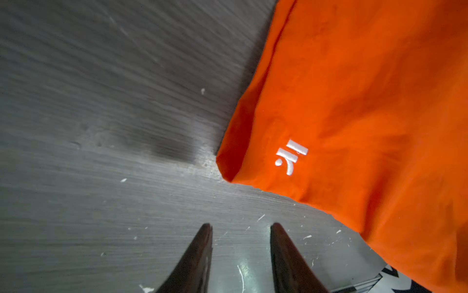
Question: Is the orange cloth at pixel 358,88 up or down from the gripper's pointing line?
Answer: up

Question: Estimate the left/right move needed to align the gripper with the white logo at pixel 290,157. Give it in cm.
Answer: 4.4 cm to the right

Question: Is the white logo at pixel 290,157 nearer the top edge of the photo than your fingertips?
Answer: yes

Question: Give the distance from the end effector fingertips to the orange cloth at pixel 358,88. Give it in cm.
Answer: 12.6 cm

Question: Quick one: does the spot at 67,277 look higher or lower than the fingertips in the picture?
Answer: lower

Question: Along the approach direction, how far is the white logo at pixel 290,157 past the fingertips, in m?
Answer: 0.053 m

